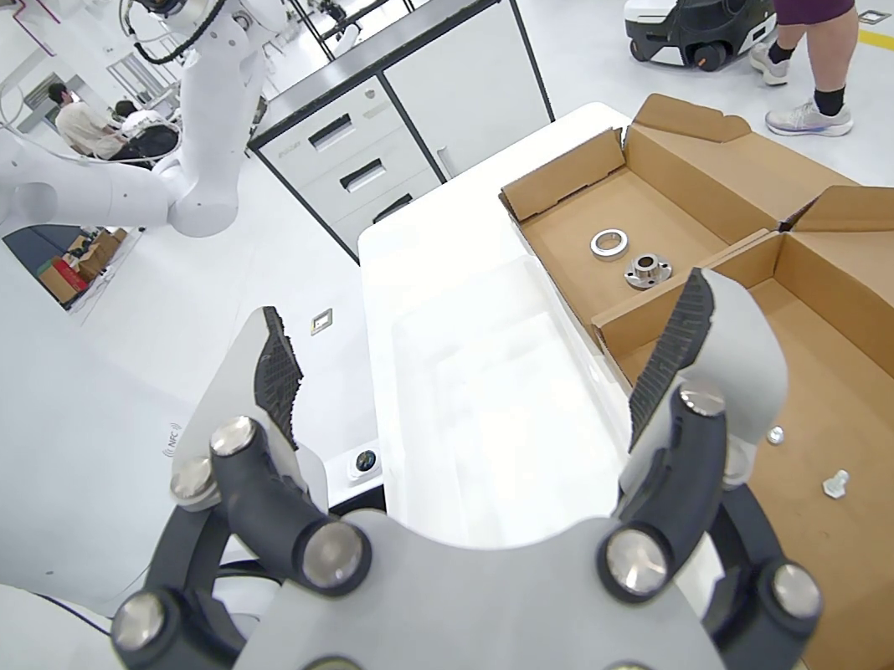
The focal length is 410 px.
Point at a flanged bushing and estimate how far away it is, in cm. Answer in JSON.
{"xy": [643, 273], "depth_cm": 49.1}
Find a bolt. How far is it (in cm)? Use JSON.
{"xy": [837, 484], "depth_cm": 30.0}
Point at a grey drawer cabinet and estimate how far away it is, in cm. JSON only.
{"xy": [410, 132], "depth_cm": 106.3}
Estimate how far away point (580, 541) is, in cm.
6.0
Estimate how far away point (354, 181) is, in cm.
110.9
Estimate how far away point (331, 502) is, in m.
0.837
